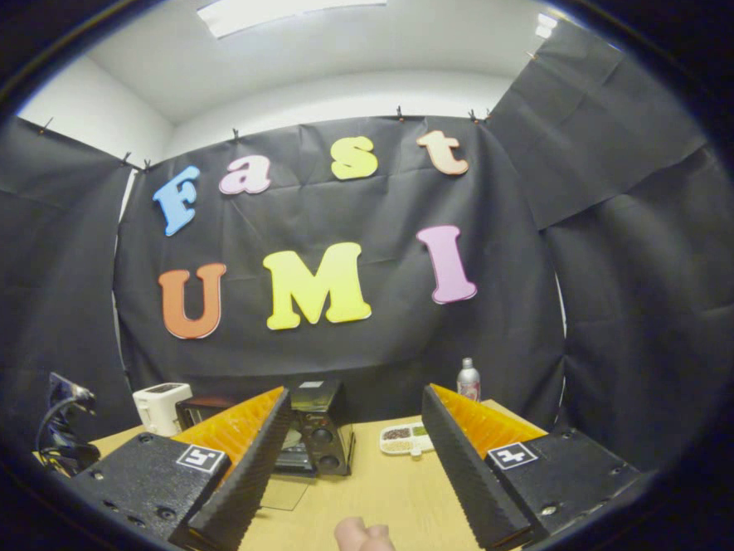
Q1. How far is the spot at pixel (220, 426) from where the picture was taken?
A1. 8.8 centimetres

Q2. Of the spot at pixel (565, 383) and the spot at pixel (285, 125), which is a longer way from the camera?
A2. the spot at pixel (285, 125)

Q3. The spot at pixel (256, 116) is how far from the spot at pixel (398, 221)?
A3. 128.1 centimetres

